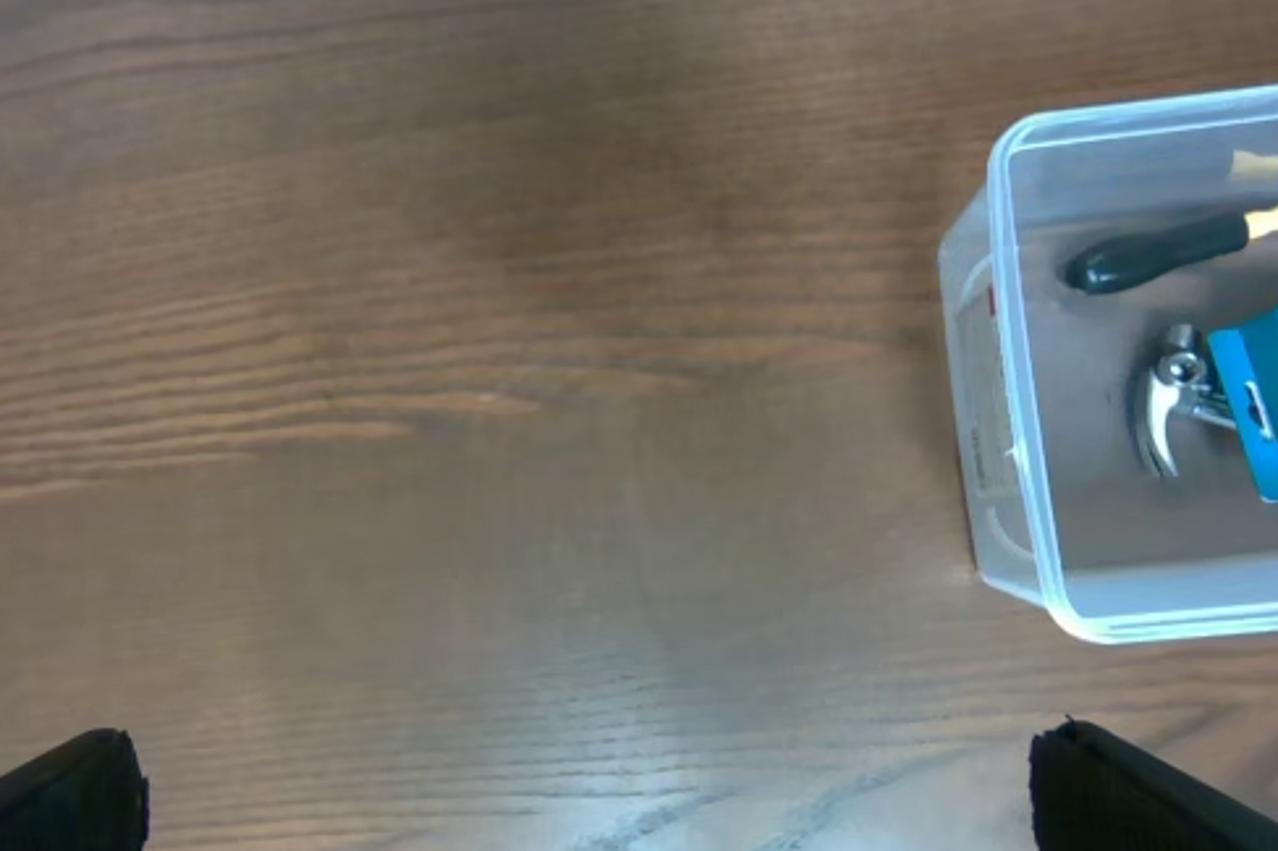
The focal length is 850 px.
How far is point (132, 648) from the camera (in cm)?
40.0
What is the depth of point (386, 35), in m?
0.413
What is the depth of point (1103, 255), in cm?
37.3
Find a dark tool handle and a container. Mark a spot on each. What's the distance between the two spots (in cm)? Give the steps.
Dark tool handle: at (1119, 265), depth ~ 37.1 cm
Container: at (1153, 559), depth ~ 38.3 cm
Gap across the image ~ 13.2 cm
Depth gap = 38.3 - 37.1 = 1.2 cm
Total distance = sqrt(gap across the image**2 + depth gap**2) = sqrt(13.2**2 + 1.2**2) = 13.3 cm
